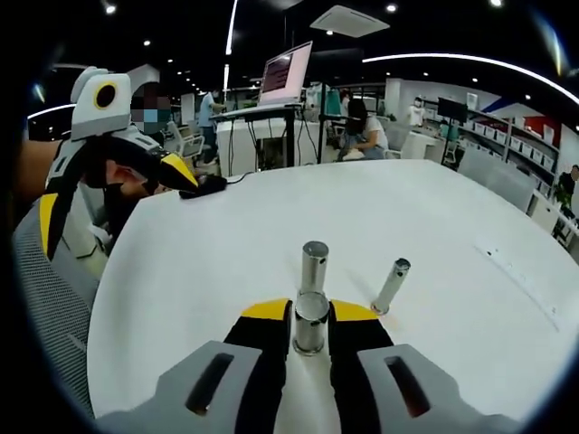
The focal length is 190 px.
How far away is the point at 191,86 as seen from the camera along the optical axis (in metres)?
3.875

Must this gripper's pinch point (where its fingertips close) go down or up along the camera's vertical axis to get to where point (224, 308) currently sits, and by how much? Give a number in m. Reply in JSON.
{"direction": "down", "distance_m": 0.024}

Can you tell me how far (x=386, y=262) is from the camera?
0.215 meters

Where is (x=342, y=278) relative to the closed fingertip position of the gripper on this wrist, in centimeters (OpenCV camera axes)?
(4.0, 0.3, 7.0)

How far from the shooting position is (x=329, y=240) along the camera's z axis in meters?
0.251

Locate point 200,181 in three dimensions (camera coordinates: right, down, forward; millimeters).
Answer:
(-216, -80, 365)

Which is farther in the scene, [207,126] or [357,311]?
[207,126]

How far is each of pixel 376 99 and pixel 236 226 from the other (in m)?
6.247

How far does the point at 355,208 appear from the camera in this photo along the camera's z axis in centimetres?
33.1

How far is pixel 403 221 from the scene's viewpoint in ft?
0.966

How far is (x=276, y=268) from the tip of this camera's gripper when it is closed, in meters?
0.088

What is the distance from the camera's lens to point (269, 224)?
0.920 feet

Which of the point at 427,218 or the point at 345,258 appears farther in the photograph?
the point at 427,218

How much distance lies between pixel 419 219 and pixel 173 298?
390mm

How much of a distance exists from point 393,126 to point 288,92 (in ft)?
8.333

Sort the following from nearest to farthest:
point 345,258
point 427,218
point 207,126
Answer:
point 345,258, point 427,218, point 207,126

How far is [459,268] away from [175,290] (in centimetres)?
36.0

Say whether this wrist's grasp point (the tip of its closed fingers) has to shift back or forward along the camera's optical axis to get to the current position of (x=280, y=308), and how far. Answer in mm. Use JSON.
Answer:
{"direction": "back", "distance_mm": 30}

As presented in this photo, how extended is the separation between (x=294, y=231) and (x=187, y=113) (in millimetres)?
6025

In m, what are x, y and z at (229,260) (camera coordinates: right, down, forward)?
(-0.085, 0.050, 0.213)

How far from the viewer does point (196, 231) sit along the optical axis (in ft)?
0.846

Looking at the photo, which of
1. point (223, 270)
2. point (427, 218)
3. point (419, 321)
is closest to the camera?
point (419, 321)

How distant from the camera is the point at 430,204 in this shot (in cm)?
35.8

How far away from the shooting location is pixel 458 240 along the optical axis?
0.807ft

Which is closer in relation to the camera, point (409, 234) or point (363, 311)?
point (363, 311)

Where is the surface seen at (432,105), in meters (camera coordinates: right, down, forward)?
(3.448, -2.975, 3.471)

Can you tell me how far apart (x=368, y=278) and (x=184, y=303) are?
0.650 ft
